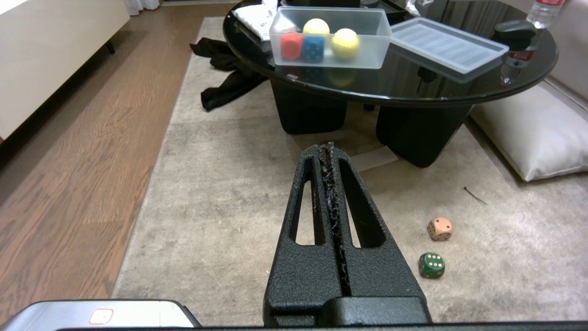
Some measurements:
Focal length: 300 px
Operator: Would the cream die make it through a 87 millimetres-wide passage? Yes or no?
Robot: Yes.
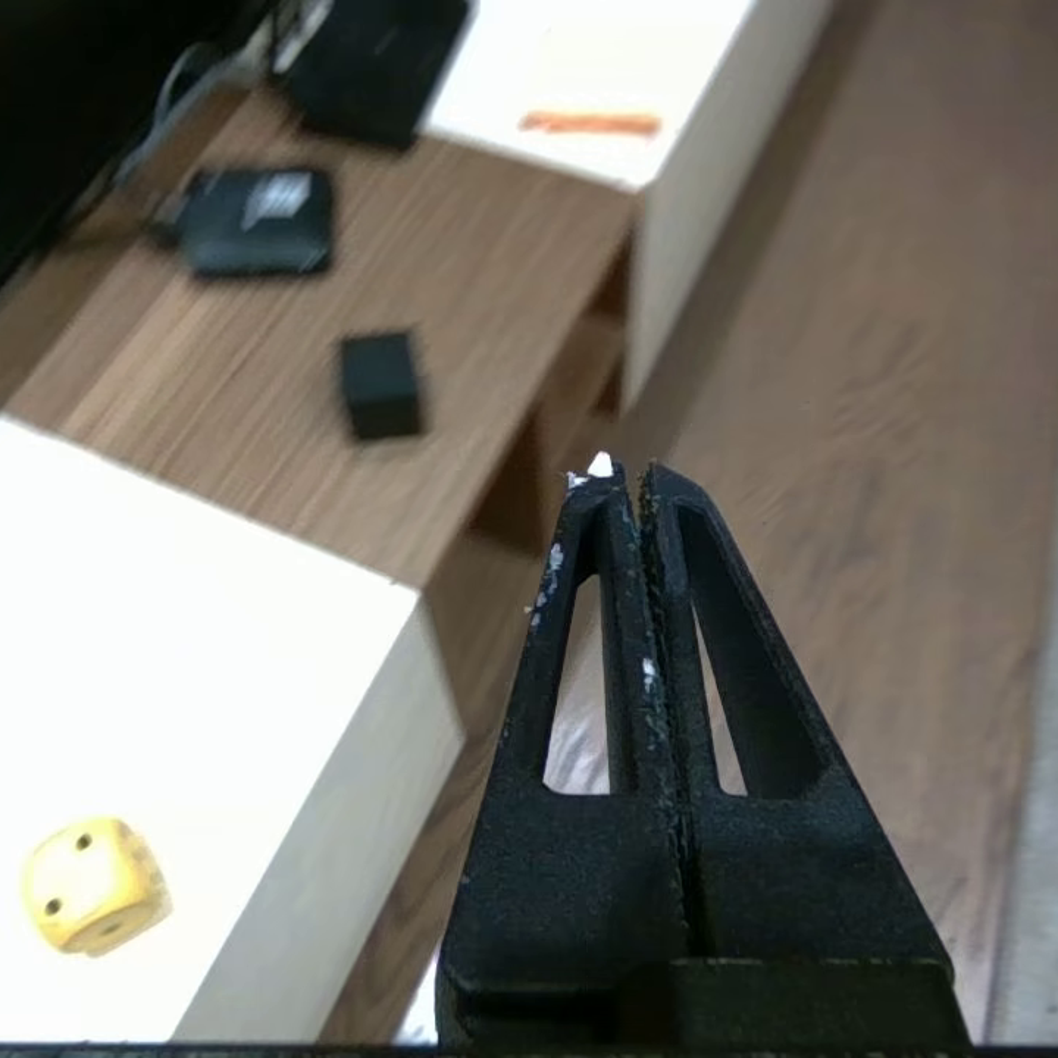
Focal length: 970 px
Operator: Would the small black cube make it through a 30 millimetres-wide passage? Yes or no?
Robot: No.
